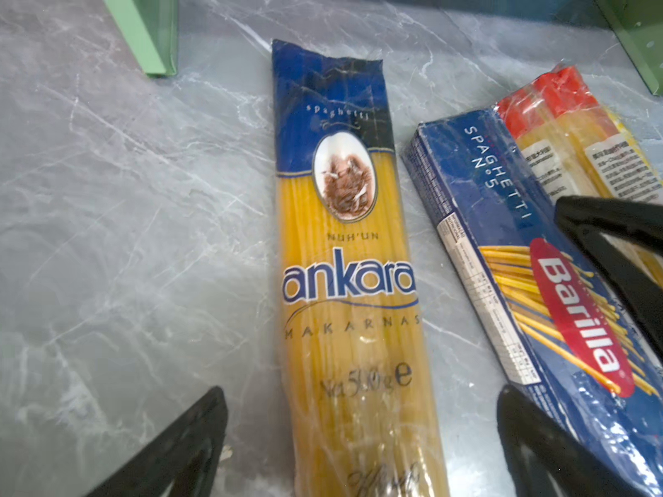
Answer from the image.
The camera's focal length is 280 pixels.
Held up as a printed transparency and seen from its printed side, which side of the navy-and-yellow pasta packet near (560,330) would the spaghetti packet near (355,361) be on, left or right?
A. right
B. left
B

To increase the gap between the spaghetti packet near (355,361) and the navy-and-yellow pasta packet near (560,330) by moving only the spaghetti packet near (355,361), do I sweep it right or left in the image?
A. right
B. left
B

